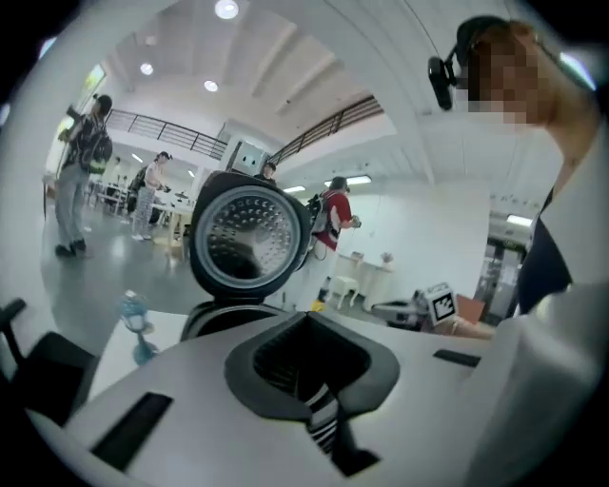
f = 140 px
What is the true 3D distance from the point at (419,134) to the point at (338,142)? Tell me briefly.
That's roughly 4.2 ft.
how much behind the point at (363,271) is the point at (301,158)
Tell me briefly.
Something like 1.4 ft.
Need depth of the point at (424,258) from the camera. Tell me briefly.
6.0 ft from the camera.
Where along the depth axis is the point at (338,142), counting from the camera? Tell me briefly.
6.8 ft from the camera.
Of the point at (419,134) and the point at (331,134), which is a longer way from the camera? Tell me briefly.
Looks like the point at (331,134).
